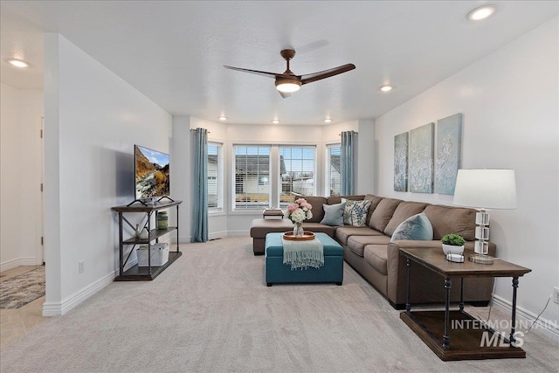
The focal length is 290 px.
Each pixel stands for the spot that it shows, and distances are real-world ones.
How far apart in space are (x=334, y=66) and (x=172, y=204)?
3.05 m

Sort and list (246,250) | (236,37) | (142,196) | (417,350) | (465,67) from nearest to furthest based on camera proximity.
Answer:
(417,350)
(236,37)
(465,67)
(142,196)
(246,250)

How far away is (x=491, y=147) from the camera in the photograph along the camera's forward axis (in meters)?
3.01

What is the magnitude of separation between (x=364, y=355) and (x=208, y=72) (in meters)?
3.35

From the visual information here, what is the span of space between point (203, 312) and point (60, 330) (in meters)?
1.17

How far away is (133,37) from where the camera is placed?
272cm

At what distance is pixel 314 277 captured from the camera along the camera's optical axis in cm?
359

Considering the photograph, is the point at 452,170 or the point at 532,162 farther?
the point at 452,170

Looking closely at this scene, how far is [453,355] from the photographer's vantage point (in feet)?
6.76

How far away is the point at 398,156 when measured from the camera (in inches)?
203

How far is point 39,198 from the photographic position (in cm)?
444

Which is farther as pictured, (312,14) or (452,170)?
(452,170)

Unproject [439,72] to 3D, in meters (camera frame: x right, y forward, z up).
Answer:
(1.96, 3.58, 1.39)

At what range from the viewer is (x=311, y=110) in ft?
18.1

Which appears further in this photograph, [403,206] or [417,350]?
[403,206]

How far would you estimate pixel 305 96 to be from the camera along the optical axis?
15.2 ft

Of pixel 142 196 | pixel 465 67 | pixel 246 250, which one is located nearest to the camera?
pixel 465 67

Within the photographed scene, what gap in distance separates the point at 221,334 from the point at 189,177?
4182mm

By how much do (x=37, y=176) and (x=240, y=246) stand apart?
346 centimetres

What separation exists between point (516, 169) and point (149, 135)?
4.93 metres

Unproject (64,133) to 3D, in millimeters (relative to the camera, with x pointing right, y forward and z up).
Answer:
(-2066, 2805, 511)

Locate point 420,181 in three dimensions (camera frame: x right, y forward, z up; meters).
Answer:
(2.11, 4.37, 0.08)

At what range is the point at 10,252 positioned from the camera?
4.26m
